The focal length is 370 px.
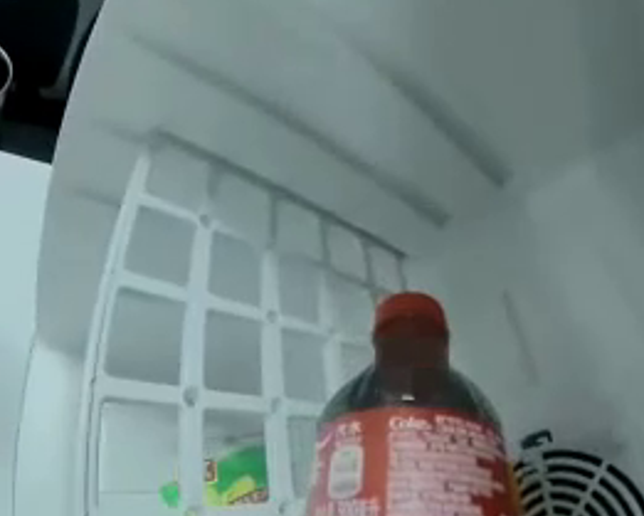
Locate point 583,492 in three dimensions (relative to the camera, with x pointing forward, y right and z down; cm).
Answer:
(10.8, 10.7, 9.4)

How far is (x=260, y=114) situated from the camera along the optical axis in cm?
15.7

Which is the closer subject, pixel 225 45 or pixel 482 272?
pixel 225 45

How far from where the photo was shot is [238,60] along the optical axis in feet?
0.455

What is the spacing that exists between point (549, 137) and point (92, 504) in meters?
0.216

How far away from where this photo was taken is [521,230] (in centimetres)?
18.4

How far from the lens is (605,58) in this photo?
122 millimetres

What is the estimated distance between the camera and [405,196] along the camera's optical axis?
0.191 metres

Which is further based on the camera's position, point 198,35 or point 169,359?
point 169,359

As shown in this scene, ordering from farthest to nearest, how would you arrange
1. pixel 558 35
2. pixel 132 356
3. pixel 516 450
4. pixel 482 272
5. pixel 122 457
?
pixel 132 356 > pixel 122 457 > pixel 482 272 > pixel 516 450 > pixel 558 35

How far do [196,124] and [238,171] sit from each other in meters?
0.028

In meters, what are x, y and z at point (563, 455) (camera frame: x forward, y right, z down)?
(0.123, 0.104, 0.083)

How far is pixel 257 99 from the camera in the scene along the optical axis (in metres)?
0.151

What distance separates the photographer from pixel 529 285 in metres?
0.171

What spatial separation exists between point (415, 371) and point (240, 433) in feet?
0.888

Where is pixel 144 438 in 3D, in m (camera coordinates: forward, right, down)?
(0.269, -0.147, 0.133)

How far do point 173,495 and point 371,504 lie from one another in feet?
0.772

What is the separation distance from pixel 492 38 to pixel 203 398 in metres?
0.160

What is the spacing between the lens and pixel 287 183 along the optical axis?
184 millimetres

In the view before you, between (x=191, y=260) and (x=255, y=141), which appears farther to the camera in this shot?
(x=255, y=141)

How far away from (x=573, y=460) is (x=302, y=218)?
0.172 m

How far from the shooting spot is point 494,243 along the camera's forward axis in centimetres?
19.5

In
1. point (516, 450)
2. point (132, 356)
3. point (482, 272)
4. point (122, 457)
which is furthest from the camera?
point (132, 356)
